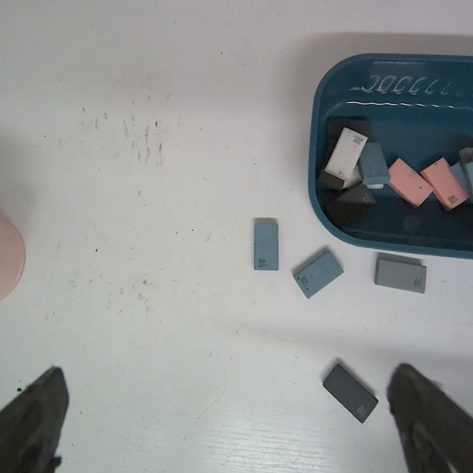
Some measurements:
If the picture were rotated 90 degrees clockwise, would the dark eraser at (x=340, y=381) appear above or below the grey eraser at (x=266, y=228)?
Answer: below
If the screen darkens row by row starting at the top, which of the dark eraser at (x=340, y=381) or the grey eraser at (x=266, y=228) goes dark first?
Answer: the grey eraser
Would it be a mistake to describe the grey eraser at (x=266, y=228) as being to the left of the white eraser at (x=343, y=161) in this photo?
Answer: no
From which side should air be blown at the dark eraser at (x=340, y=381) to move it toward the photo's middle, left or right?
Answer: right
